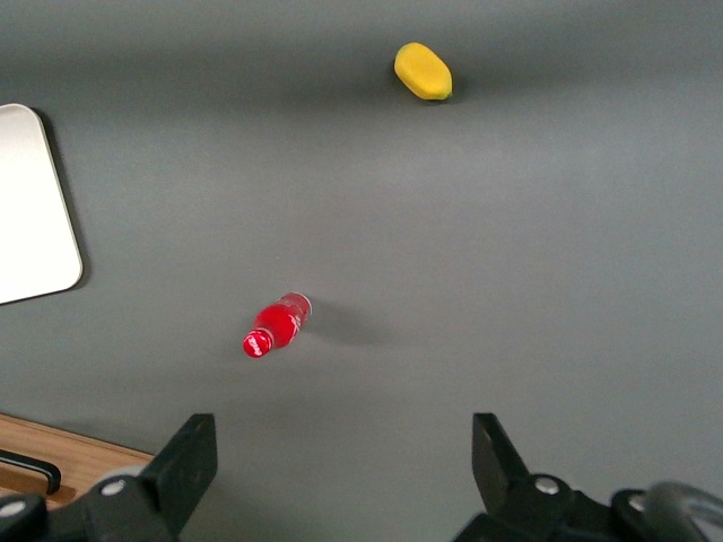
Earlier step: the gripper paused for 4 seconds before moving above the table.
Q1. How far is pixel <183, 158> from where the picture was taken?
A1. Approx. 602 mm

Q2. Determine whether pixel <436, 132> is positioned at a distance of less than 300 mm from the camera. Return a boolean.
A2. False

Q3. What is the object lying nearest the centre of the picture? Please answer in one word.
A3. Bottle

Q4. Camera-to-pixel <581, 104> range?
A4. Approx. 570 mm

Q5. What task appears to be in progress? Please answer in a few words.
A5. Tabletop object manipulation, exact goal unclear

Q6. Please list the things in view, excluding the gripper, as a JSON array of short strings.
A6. ["yellow oval object", "red bottle", "white flat object with rounded corners", "wooden object with black handle"]

Q7. What depth would a depth sensor at the camera report for the bottle at <275, 325>?
A7. Approx. 491 mm

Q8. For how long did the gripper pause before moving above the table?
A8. The gripper paused for 4 seconds.

